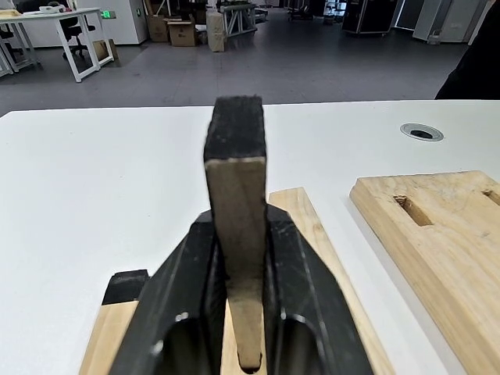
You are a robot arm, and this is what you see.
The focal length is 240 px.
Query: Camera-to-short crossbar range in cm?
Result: That's 5.7 cm.
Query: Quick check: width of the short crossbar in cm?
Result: About 1.3 cm, judging by the image.
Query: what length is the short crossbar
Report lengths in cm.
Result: It's 8.8 cm long.
